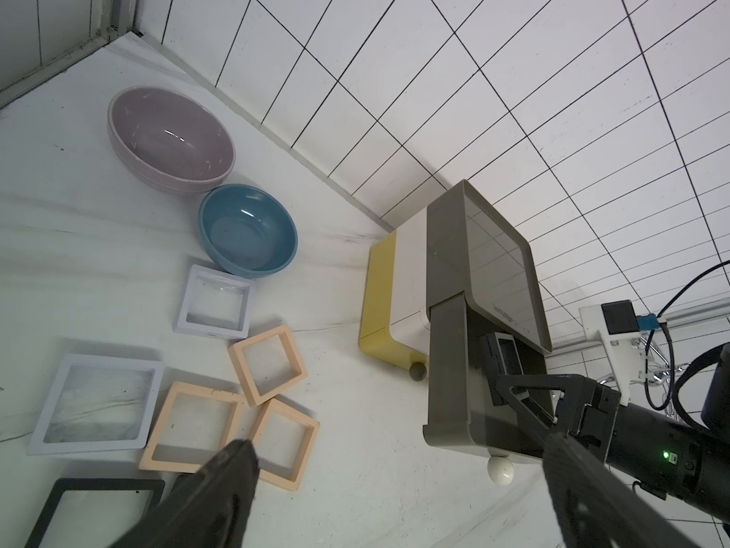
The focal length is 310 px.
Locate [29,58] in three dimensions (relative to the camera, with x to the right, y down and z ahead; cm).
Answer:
(-35.7, -21.6, 36.1)

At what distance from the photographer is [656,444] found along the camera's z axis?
20.1 centimetres

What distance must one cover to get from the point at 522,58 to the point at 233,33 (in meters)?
0.407

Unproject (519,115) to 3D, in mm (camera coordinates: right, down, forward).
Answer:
(240, -229, 456)

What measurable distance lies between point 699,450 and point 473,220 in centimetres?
31.1

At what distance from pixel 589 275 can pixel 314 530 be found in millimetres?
717

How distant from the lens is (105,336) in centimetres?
30.6

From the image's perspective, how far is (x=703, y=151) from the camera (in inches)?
17.14

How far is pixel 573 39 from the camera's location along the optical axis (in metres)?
0.376

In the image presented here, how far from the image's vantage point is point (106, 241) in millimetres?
335

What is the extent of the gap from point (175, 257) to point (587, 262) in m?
0.762

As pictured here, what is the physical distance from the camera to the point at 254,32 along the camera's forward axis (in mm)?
449

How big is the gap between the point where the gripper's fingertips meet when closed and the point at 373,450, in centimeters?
39.4

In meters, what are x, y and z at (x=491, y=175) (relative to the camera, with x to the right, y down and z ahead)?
(0.230, -0.167, 0.540)

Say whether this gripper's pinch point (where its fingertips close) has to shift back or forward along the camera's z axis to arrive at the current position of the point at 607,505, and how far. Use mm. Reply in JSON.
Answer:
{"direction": "back", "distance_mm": 32}

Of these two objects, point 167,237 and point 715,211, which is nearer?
point 167,237

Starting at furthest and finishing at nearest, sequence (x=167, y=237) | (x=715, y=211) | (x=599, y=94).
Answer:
(x=715, y=211)
(x=599, y=94)
(x=167, y=237)

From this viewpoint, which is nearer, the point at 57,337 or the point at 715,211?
the point at 57,337

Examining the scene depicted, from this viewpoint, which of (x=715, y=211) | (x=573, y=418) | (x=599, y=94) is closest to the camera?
(x=573, y=418)

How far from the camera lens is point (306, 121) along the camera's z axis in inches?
20.88

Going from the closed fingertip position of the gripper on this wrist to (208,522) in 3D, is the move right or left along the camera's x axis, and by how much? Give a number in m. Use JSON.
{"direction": "left", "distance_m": 0.046}

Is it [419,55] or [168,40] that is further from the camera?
[168,40]

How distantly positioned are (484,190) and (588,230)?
0.767 feet

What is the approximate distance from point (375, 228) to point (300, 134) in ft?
0.697

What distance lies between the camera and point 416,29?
40.7 centimetres

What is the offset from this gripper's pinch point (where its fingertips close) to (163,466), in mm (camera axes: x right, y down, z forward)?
(-185, 109, 191)

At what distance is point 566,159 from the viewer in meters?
0.491
